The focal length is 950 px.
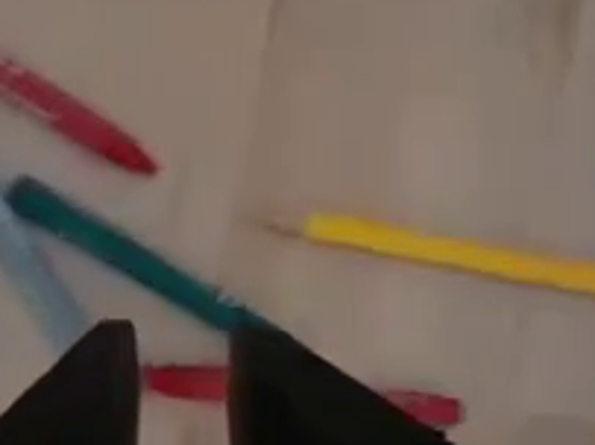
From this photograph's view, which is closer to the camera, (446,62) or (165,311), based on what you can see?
(165,311)

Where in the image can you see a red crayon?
(423, 408)

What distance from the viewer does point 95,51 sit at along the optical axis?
216mm

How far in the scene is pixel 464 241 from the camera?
10.12 inches

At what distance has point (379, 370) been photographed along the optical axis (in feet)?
0.809

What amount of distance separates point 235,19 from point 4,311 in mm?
91

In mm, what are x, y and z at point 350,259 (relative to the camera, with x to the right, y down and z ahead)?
(12, 9, 245)

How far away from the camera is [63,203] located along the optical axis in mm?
206

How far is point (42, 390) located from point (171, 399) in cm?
13.9

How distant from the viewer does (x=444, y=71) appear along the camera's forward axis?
0.262 metres

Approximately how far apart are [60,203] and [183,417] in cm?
5.8

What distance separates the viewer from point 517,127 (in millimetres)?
272

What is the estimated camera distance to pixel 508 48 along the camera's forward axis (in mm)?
273

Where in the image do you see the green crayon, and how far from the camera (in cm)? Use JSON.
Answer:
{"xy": [106, 247], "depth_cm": 21.0}

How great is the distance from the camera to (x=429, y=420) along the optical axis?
0.249m

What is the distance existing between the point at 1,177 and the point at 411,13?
0.388 ft

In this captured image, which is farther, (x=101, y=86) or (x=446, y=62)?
(x=446, y=62)

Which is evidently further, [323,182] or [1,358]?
[323,182]

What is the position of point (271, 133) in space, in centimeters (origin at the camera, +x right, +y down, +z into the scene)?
(-0.7, -2.2, 23.6)

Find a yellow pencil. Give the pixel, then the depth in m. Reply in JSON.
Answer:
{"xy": [546, 270], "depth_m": 0.269}
